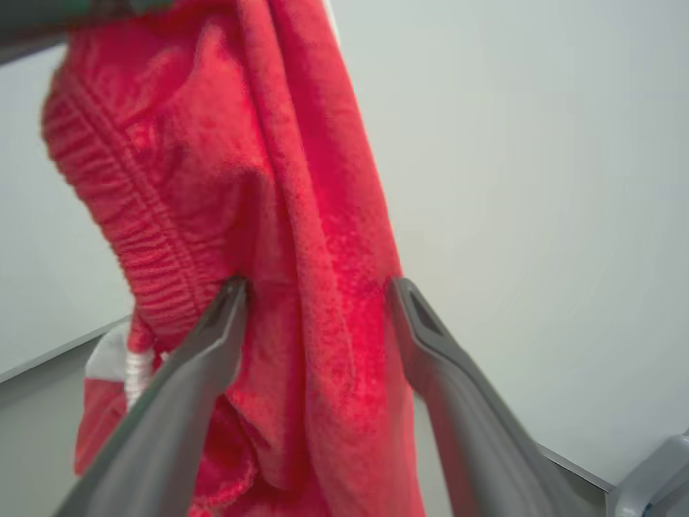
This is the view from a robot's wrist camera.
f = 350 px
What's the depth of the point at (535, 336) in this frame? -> 61.4 cm or so.
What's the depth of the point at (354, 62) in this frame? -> 59.4 cm or so.
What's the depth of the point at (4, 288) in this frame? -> 46.5 cm or so.
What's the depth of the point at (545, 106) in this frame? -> 50.5 cm or so.
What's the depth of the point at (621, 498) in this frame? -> 60.5 cm or so.
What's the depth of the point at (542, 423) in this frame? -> 65.4 cm or so.
